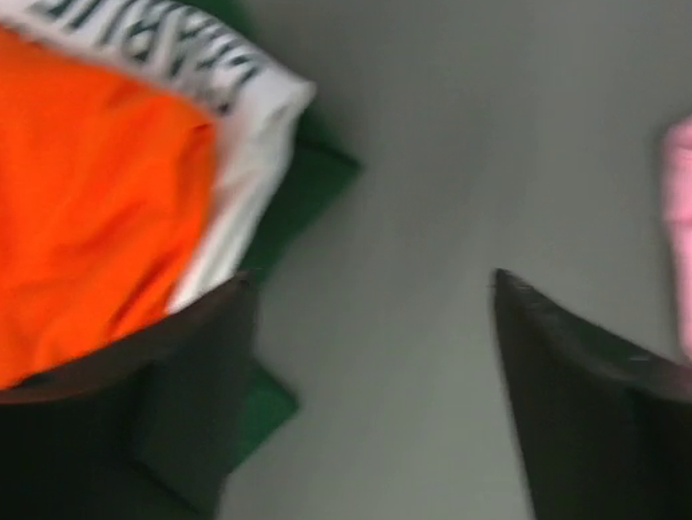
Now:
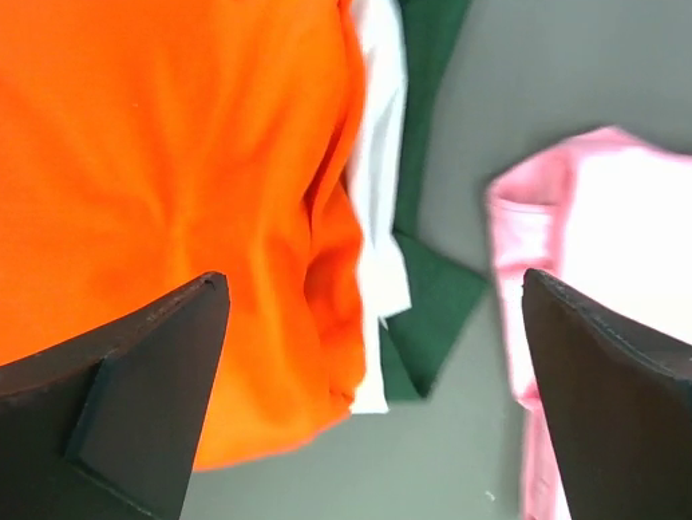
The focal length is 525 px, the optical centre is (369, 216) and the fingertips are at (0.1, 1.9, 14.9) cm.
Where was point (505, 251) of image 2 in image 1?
[687, 202]
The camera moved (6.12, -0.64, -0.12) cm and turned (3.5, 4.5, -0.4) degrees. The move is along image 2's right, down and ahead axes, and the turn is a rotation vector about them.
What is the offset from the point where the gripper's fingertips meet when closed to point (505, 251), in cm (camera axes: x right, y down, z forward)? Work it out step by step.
Match in image 1: (687, 202)
Lens distortion: small
Without the rotation = (687, 202) rotated by (-3.5, -4.5, 0.4) degrees = (633, 236)
Parallax in x = 633 − 505 = 128 px
Pixels from centre = 633 − 369 = 264 px
Depth = (focal length × move right − pixels from centre × move ahead) ÷ parallax = (525 × 6.12 − 264 × (-0.12)) ÷ 128 = (3213 − (-31.68)) ÷ 128 = 3244.68 ÷ 128 = 25.3 cm
Right of the camera = (x − centre x) × depth ÷ focal length = (505 − 369) × 25.3 ÷ 525 = 6.6 cm
Down from the camera = (y − centre y) × depth ÷ focal length = (251 − 216) × 25.3 ÷ 525 = 1.7 cm
From the fingertips = (right, down, depth) − fingertips = (6.6, 1.7, 25.3) − (0.1, 1.9, 14.9) = (6.5, -0.2, 10.4) cm
If I closed now, would that point be between the fingertips? no
